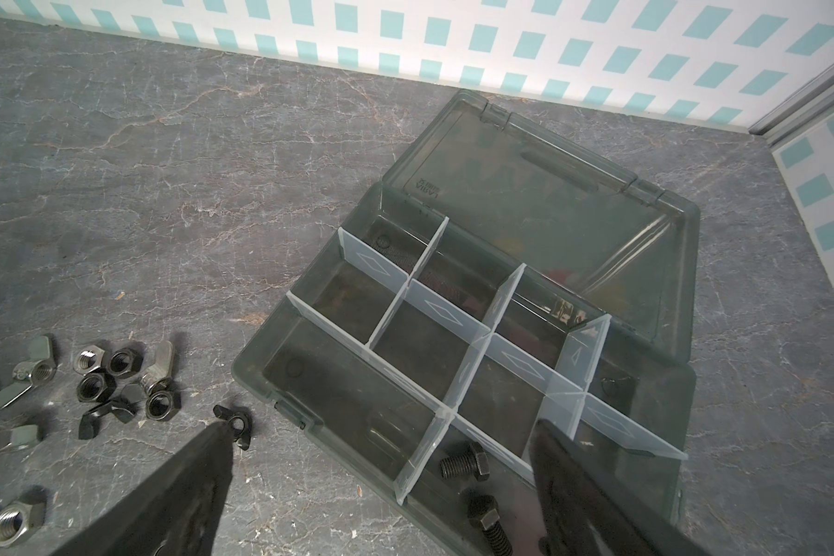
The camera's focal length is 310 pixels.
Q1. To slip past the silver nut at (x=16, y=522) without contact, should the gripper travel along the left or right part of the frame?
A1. Right

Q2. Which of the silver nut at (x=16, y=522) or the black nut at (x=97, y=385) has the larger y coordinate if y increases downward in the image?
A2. The silver nut

